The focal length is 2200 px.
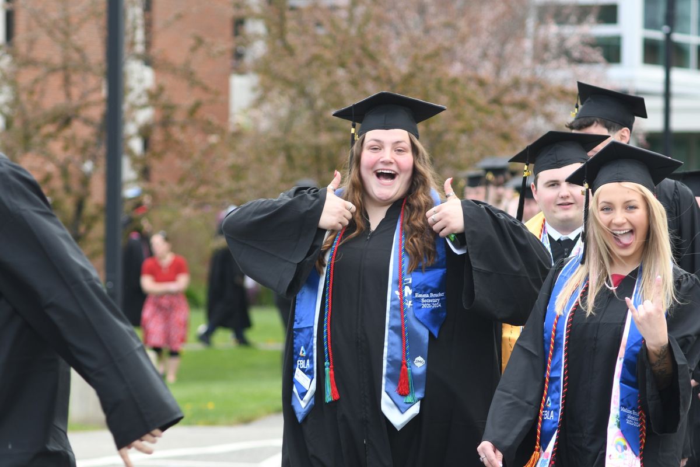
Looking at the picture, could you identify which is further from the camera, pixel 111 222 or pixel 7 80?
pixel 7 80

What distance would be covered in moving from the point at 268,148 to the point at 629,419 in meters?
20.5

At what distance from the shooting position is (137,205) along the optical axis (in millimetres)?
27016

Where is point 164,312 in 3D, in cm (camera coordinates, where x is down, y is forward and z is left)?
(97, 2719, 229)

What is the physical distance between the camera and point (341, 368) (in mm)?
9422

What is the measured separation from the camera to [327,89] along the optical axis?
2792 centimetres

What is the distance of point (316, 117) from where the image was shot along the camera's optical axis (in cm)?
2862

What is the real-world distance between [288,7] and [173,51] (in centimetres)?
2839

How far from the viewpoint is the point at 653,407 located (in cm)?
802

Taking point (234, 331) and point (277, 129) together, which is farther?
point (234, 331)

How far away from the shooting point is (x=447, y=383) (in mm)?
9398

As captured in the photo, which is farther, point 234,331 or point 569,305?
point 234,331

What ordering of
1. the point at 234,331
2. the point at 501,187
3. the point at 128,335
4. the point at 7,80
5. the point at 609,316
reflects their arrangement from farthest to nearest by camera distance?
the point at 234,331 → the point at 7,80 → the point at 501,187 → the point at 609,316 → the point at 128,335

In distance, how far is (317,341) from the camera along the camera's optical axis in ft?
31.3

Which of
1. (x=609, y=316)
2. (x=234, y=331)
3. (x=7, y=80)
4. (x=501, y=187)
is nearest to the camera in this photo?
(x=609, y=316)

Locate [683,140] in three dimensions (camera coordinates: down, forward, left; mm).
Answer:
(-3141, 74750, -11326)

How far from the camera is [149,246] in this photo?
33.3 m

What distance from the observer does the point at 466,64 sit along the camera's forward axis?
46.3 meters

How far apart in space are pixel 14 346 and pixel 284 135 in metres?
21.8

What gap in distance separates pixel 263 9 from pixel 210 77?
86.4 ft

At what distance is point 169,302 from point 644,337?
19.8 m

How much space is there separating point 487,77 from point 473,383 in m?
22.6

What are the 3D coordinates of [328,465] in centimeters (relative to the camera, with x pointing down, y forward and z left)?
(99, 941, 9)
